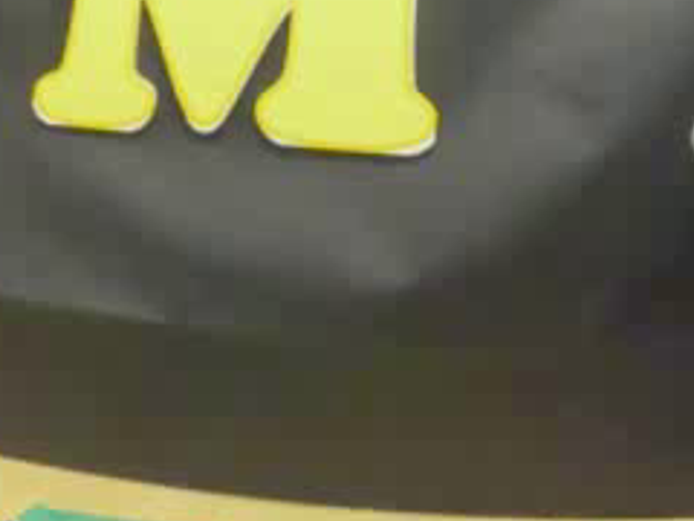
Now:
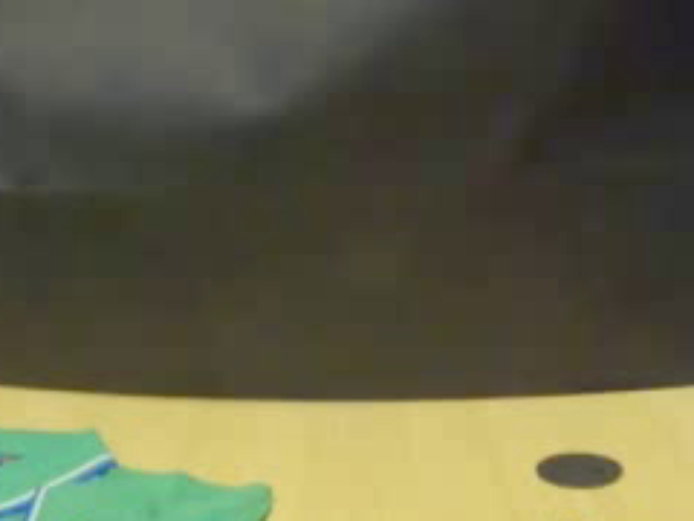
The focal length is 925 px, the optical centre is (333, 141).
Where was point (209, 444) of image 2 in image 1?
out of view
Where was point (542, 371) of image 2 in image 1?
[594, 500]
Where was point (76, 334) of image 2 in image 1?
[201, 443]
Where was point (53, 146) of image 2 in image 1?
[207, 288]
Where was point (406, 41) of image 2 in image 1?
[520, 231]
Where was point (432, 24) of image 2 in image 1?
[543, 219]
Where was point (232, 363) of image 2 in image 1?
[334, 477]
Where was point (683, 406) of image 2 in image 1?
out of view
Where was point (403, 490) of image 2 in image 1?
out of view
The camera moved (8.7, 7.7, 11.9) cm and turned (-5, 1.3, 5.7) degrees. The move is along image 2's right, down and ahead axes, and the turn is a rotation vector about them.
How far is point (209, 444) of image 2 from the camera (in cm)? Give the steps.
In image 1: out of view, so can't triangulate
Depth by eye ≈ 57.7 cm
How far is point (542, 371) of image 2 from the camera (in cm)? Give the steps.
In image 1: (594, 500)
Lens distortion: too large to triangulate
Depth by eye ≈ 65.2 cm
